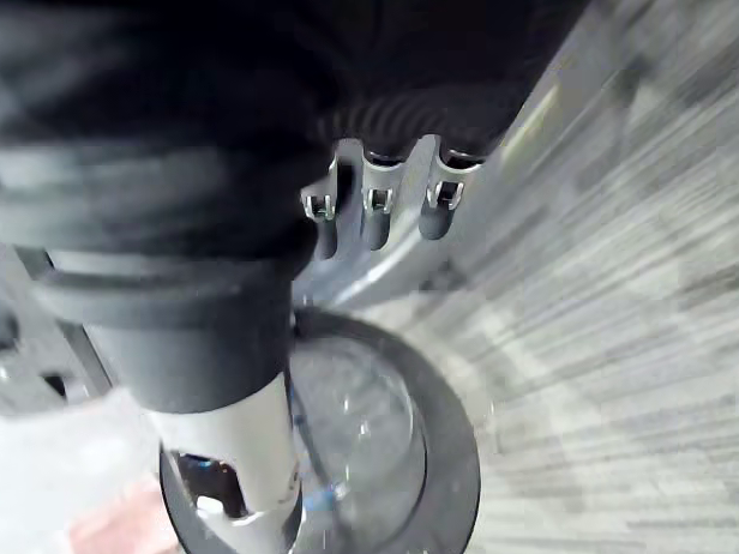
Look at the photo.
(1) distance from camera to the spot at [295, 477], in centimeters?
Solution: Looks like 8.5 centimeters.
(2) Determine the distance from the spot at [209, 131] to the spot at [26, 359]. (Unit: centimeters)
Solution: About 41.8 centimeters.
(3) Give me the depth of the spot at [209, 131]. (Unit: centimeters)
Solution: 4.4 centimeters from the camera.
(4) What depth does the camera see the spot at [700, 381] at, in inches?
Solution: 19.9 inches, roughly.
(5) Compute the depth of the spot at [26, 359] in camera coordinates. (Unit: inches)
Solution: I'd estimate 12.7 inches.
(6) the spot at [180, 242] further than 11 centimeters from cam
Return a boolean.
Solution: False
